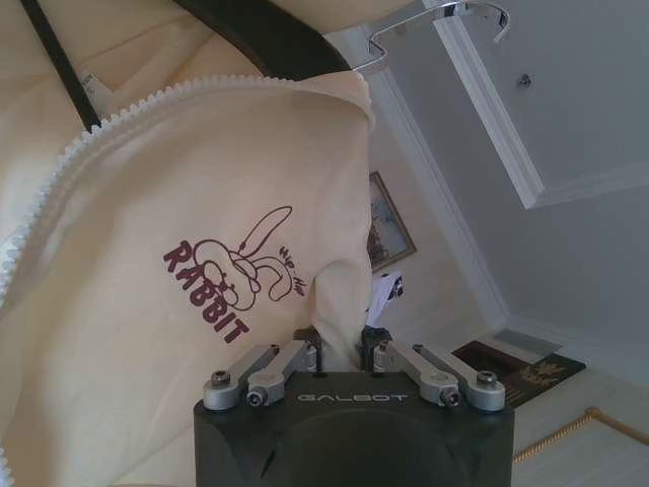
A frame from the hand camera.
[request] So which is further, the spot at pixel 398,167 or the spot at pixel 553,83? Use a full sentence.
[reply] Of the spot at pixel 398,167 and the spot at pixel 553,83, the camera is farther from the spot at pixel 398,167.
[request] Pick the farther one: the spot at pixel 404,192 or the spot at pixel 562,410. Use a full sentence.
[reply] Of the spot at pixel 404,192 and the spot at pixel 562,410, the more remote from the camera is the spot at pixel 404,192.
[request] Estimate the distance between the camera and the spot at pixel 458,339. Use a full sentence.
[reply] Along the camera's viewing axis, the spot at pixel 458,339 is 3.6 metres out.
